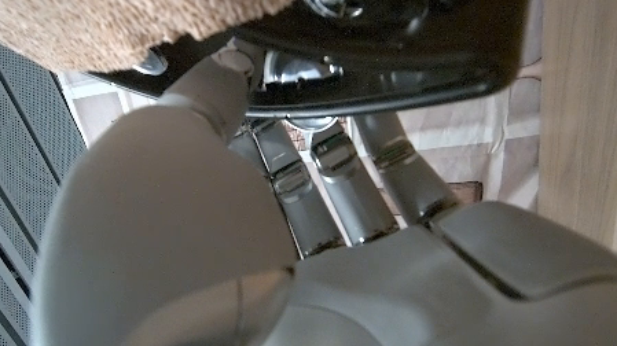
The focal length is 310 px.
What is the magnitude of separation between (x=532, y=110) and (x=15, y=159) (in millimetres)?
1515

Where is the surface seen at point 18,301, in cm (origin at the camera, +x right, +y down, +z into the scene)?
(-109.1, 44.5, 102.9)

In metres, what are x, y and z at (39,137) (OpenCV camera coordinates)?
(-1.081, -0.129, 1.107)

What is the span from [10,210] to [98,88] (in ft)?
2.71

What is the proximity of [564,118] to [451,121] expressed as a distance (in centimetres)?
12.2

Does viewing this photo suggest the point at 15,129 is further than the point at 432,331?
Yes

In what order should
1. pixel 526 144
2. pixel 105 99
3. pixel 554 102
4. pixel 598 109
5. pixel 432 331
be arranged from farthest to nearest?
1. pixel 105 99
2. pixel 526 144
3. pixel 554 102
4. pixel 598 109
5. pixel 432 331

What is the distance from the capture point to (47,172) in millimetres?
1128

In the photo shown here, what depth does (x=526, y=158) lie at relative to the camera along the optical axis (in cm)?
48.2

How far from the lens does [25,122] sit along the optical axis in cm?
106.5

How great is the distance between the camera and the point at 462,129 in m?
0.48

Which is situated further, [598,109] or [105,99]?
[105,99]

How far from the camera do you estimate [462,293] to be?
0.190 feet

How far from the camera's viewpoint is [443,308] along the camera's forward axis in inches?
2.21

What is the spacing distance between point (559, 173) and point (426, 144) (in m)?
0.15

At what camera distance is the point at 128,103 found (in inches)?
23.38

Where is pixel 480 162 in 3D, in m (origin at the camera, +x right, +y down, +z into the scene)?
(0.253, -0.014, 0.491)

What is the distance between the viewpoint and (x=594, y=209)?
1.158 feet

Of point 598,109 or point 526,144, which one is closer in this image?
point 598,109

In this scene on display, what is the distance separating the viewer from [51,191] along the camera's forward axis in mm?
1139

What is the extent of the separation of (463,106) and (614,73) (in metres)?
0.18

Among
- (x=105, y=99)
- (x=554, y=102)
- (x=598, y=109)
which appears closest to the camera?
(x=598, y=109)

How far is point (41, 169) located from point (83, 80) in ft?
2.62
